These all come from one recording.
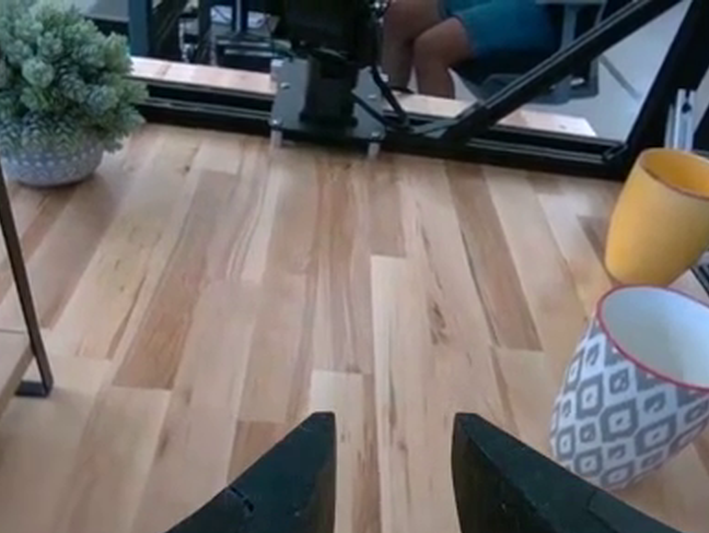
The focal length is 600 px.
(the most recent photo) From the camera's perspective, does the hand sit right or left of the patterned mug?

left

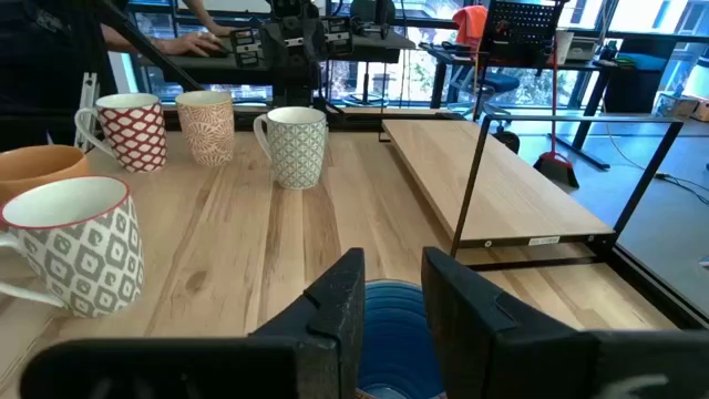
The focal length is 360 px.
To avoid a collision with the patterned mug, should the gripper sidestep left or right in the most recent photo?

right

